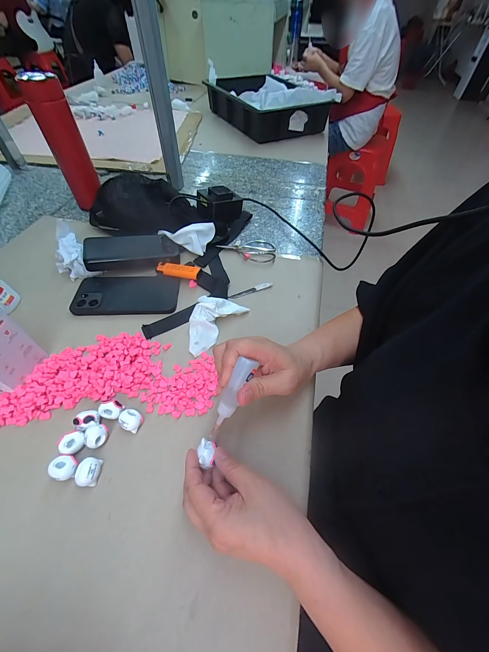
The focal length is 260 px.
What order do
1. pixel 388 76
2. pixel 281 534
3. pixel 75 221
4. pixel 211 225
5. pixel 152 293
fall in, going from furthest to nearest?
pixel 388 76 > pixel 75 221 > pixel 211 225 > pixel 152 293 > pixel 281 534

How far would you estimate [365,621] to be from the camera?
18.6 cm

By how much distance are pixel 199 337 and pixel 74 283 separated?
0.853ft

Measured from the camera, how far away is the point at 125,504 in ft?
0.87

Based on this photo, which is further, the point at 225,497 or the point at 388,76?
the point at 388,76

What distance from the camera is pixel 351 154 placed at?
1592mm

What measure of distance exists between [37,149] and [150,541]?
141.1cm

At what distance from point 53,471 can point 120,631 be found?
0.15 metres

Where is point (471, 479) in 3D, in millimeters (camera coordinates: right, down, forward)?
(138, 93, 159)

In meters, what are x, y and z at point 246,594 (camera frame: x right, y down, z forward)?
(0.002, 0.235, 0.229)

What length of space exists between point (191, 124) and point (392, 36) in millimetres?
1145

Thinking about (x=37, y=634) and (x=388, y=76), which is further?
(x=388, y=76)

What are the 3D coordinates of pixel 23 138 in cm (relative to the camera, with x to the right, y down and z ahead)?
(-84.3, -71.6, 99.8)

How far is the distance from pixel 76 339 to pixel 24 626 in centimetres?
30.9

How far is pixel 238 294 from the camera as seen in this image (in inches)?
17.54

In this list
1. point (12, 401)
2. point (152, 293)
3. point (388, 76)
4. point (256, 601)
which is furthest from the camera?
point (388, 76)

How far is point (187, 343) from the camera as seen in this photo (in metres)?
0.38

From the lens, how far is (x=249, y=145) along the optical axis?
0.89 meters

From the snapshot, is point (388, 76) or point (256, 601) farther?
point (388, 76)

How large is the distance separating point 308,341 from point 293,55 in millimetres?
2312

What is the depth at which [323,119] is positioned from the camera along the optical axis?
0.93 meters

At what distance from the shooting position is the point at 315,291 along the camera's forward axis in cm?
45.5

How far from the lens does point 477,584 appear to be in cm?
15.3
